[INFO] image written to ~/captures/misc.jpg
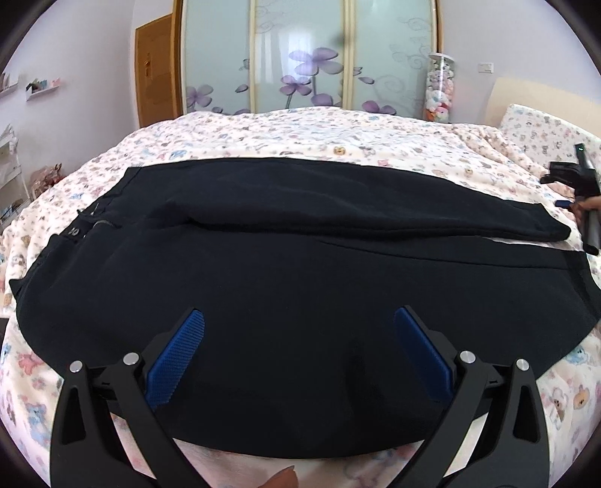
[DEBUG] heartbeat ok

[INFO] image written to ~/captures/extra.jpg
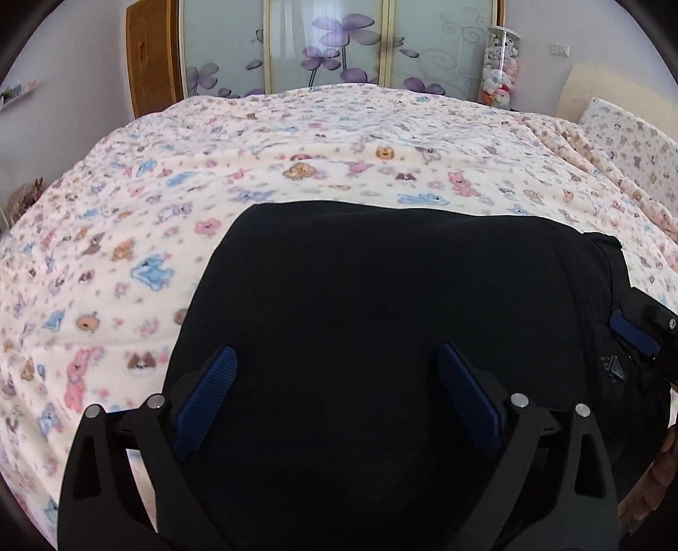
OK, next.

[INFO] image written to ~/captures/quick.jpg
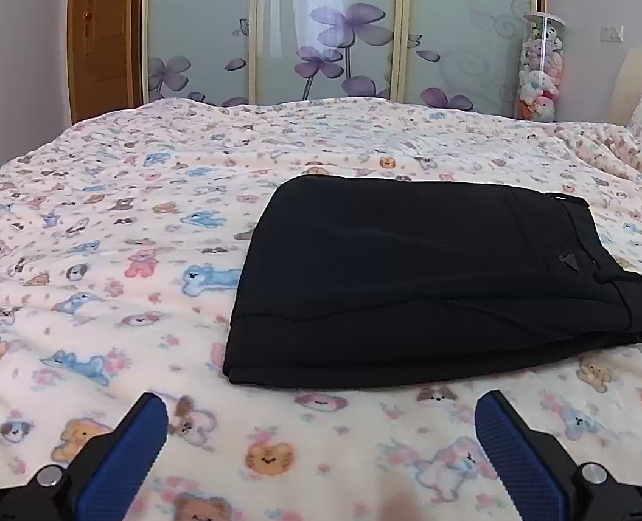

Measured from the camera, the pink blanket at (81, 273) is 10.8 inches away.
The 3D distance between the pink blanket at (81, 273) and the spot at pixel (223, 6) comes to 86.5 inches.
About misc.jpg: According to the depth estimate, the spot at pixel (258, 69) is 62.7 inches from the camera.
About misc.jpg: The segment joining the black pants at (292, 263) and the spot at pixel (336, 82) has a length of 82.6 inches.
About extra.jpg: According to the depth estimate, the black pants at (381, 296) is 4.5 inches from the camera.
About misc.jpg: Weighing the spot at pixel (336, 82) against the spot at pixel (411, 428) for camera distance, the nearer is the spot at pixel (411, 428).
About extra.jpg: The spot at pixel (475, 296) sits 4.5 inches from the camera.
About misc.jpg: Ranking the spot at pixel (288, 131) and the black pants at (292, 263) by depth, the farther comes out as the spot at pixel (288, 131).
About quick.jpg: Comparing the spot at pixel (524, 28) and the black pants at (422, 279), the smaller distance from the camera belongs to the black pants at (422, 279).
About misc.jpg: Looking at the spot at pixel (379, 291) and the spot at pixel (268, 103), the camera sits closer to the spot at pixel (379, 291).
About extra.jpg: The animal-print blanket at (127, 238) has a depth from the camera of 8.0 inches.
